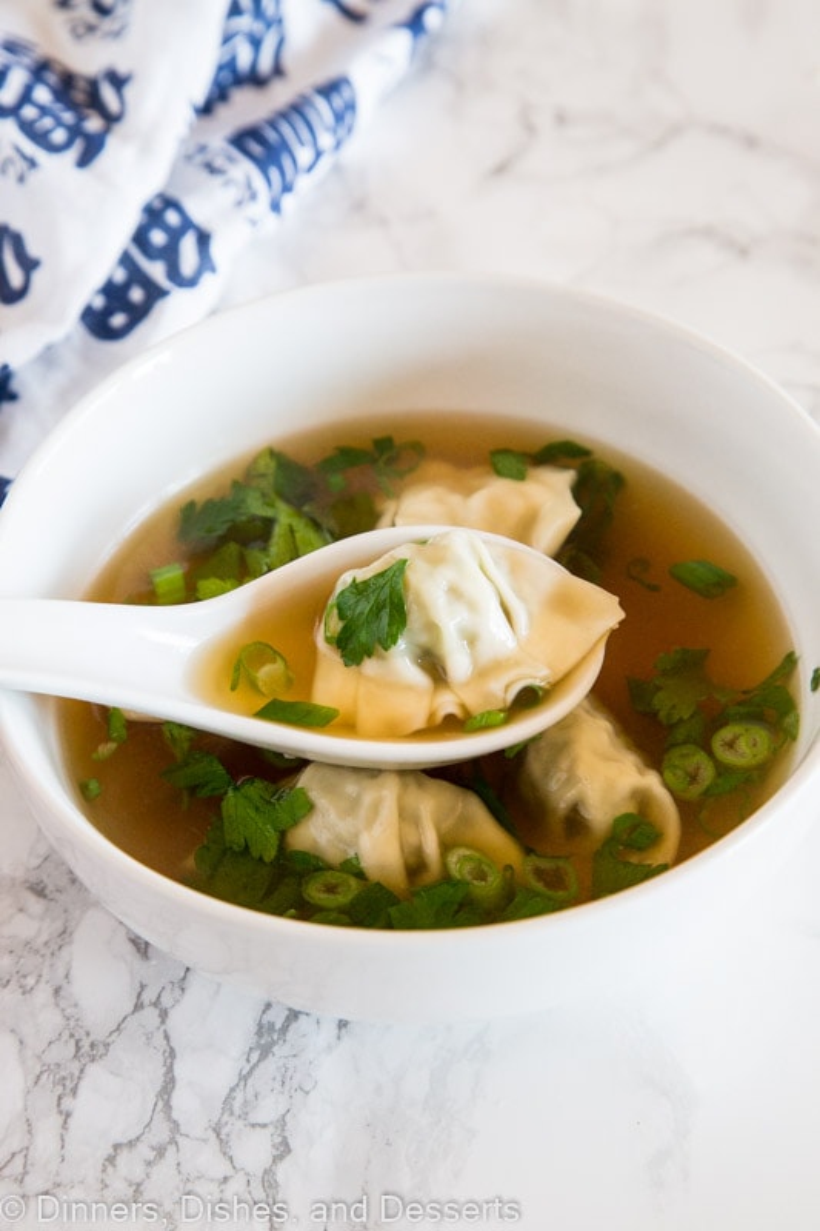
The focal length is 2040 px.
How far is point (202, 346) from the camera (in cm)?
39.2
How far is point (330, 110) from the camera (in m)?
0.478
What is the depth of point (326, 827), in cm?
35.3
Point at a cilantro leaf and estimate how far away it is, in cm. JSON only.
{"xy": [368, 614], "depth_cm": 36.2}
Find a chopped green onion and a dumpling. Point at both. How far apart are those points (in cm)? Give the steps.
Chopped green onion: pixel (297, 713), depth ≈ 36.1 cm
Dumpling: pixel (463, 634), depth ≈ 36.9 cm
Gap across the image ≈ 3.3 cm
Depth gap = 36.9 − 36.1 = 0.8 cm
Total distance = √(gap across the image² + depth gap²) = √(3.3² + 0.8²) = 3.4 cm
